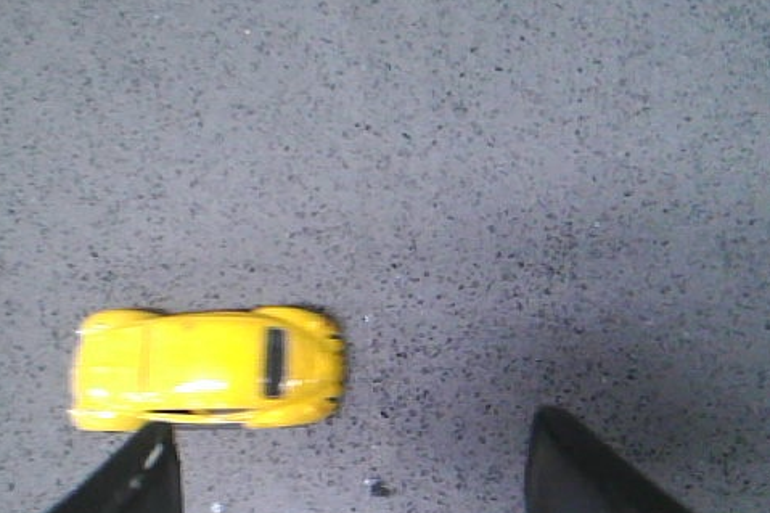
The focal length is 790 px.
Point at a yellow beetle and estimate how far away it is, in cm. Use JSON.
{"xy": [264, 365], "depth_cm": 28.7}
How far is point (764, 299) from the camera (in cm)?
29.8
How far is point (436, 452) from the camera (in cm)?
30.0
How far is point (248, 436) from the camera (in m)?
0.31
